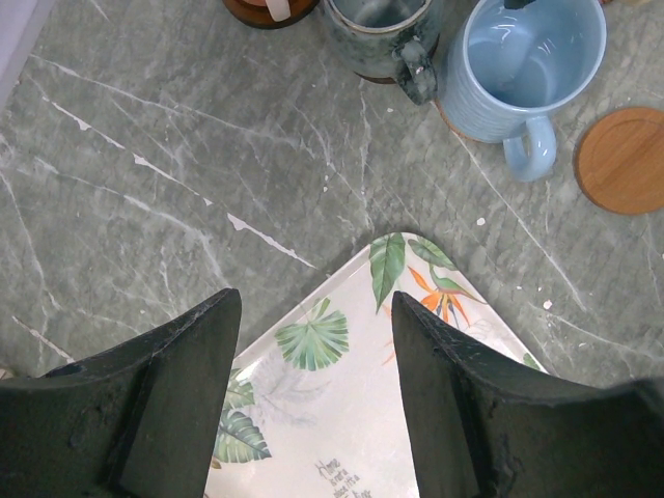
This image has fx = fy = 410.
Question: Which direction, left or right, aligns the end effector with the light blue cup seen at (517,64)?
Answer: right

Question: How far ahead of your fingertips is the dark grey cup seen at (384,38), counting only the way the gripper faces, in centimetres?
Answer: 21.8 centimetres

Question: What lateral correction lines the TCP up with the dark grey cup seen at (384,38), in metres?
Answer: right 0.034 metres

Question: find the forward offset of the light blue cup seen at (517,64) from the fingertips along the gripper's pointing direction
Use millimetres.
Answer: 250 millimetres

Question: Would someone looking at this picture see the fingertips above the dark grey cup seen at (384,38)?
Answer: no

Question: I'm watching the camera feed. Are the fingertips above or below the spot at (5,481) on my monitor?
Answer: above

